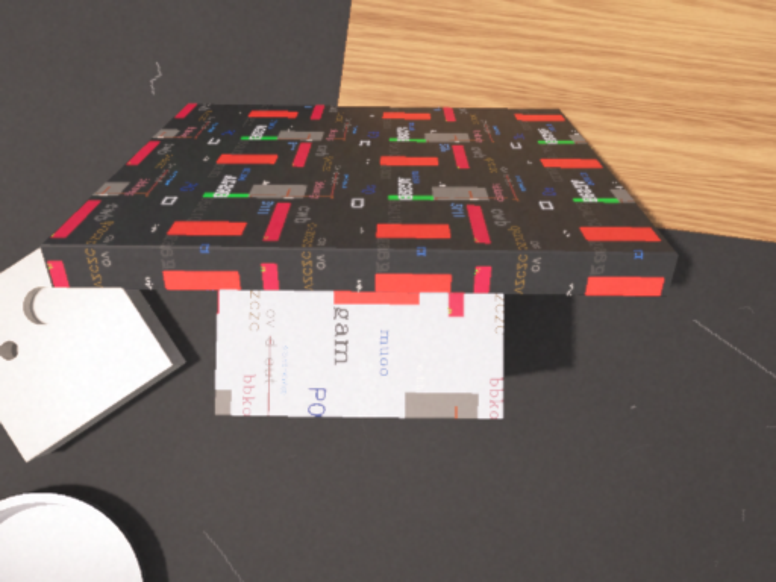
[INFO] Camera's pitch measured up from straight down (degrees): 3
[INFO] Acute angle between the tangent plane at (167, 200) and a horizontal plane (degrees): 56
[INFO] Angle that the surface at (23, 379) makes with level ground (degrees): 0
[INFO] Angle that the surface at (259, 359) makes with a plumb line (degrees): 90
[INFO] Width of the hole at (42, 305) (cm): 2
